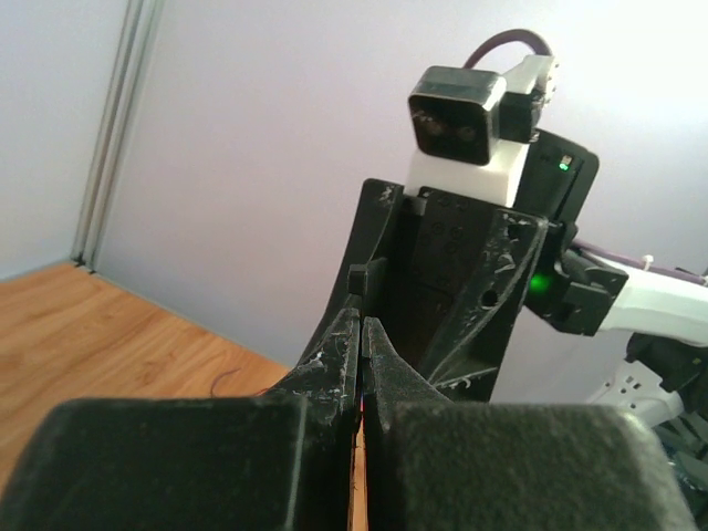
**Question:** Which is farther from the spot the photo was taken from, the spot at pixel column 237, row 117 or the spot at pixel column 523, row 269?
(a) the spot at pixel column 523, row 269 (b) the spot at pixel column 237, row 117
**Answer:** (b)

**Question:** Can you tell how far the spot at pixel column 241, row 103 is from the camera?
(a) 41.6cm (b) 72.2cm
**Answer:** (b)

**Question:** Tell me the distance from the camera to the spot at pixel column 552, row 126.
(a) 235.9cm (b) 124.8cm (c) 66.0cm
**Answer:** (c)

**Question:** At what distance from the camera does the spot at pixel column 111, row 280 appear?
(a) 55.5cm (b) 84.3cm (c) 36.6cm (d) 24.1cm
**Answer:** (b)

**Question:** Which is closer to where the photo was taken from, the spot at pixel column 450, row 332 or the spot at pixel column 144, row 269?
(a) the spot at pixel column 144, row 269 (b) the spot at pixel column 450, row 332
**Answer:** (b)

**Question:** I want to know how far the spot at pixel column 111, row 280 is from the spot at pixel column 552, row 126.
(a) 84.2cm (b) 45.9cm
**Answer:** (a)

